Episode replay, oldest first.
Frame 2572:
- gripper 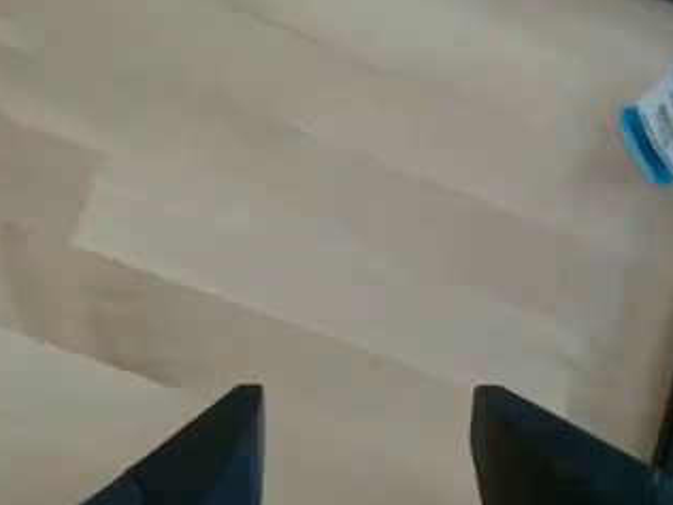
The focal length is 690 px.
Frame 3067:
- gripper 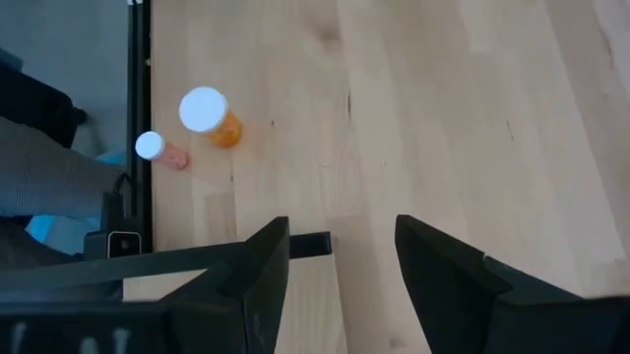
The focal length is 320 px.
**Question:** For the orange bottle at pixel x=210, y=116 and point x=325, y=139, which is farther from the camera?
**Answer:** Point x=325, y=139.

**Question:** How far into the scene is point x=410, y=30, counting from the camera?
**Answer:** 36.9 centimeters.

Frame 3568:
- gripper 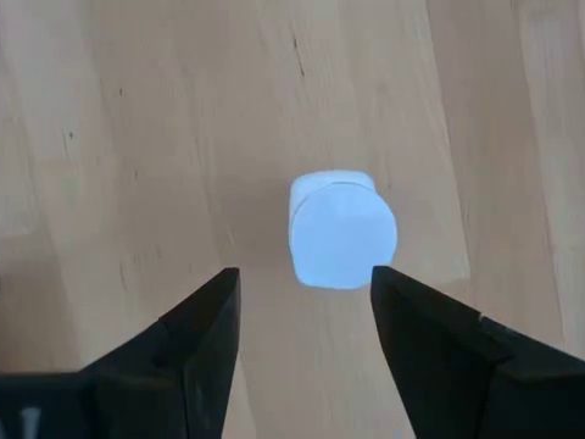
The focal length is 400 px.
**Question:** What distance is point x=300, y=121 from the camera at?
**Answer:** 22.1 centimeters.

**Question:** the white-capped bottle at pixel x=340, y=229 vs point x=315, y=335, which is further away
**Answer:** Point x=315, y=335.

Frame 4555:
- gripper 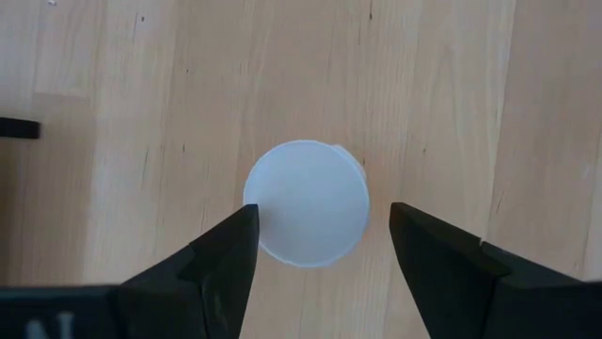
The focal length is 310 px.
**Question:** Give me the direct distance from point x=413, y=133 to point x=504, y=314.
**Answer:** 11.8 centimeters.

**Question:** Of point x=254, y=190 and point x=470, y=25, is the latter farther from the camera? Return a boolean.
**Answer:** True

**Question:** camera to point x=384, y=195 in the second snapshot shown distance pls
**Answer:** 33.4 centimeters.

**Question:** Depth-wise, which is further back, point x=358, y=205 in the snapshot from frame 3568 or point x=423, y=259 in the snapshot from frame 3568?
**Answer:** Point x=423, y=259 in the snapshot from frame 3568.

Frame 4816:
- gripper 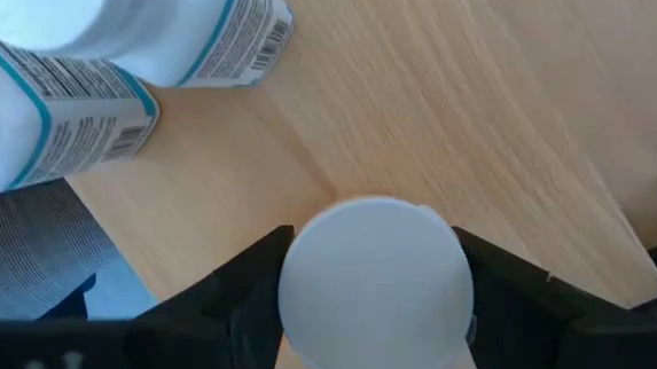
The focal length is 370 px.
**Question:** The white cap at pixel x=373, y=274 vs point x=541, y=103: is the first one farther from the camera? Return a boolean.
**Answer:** False

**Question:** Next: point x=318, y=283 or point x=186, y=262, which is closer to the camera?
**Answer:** Point x=318, y=283.

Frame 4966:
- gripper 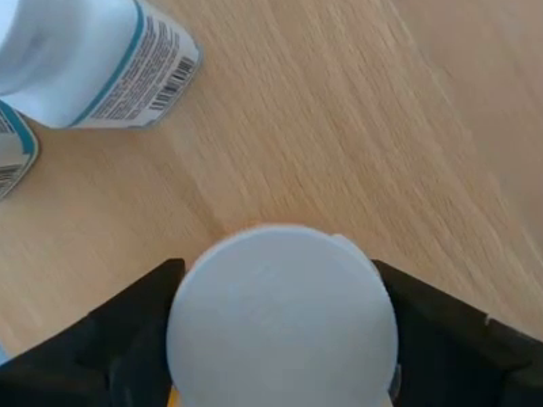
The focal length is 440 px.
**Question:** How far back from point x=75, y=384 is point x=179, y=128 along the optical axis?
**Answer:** 10.7 centimeters.

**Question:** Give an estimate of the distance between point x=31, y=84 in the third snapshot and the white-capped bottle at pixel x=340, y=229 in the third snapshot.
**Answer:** 20.1 centimeters.

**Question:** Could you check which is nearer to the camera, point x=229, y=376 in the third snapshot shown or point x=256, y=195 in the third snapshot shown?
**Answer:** Point x=229, y=376 in the third snapshot shown.

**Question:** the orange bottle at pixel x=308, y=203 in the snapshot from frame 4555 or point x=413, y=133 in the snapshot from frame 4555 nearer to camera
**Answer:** The orange bottle at pixel x=308, y=203 in the snapshot from frame 4555.

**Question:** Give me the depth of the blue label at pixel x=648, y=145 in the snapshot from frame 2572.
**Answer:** 36.6 centimeters.

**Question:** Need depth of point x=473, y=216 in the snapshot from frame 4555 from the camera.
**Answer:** 15.9 centimeters.

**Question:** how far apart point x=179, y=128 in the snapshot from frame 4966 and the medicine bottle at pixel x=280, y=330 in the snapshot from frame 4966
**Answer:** 9.1 centimeters.

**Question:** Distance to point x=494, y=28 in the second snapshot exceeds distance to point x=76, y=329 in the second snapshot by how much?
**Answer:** 32.6 centimeters.

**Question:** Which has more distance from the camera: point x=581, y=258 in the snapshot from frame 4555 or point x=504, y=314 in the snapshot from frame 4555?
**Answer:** Point x=581, y=258 in the snapshot from frame 4555.

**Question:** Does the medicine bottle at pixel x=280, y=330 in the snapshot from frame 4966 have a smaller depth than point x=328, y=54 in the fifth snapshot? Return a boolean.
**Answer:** True

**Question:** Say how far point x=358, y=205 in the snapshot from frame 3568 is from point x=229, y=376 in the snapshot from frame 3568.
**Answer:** 7.8 centimeters.

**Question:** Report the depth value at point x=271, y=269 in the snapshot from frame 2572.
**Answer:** 34.4 centimeters.

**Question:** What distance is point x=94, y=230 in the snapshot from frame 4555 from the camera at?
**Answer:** 19.2 centimeters.

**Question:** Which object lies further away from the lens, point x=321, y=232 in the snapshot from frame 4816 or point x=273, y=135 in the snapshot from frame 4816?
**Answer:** Point x=273, y=135 in the snapshot from frame 4816.

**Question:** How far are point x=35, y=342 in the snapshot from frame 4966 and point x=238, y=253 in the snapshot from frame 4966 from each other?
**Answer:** 13.5 centimeters.

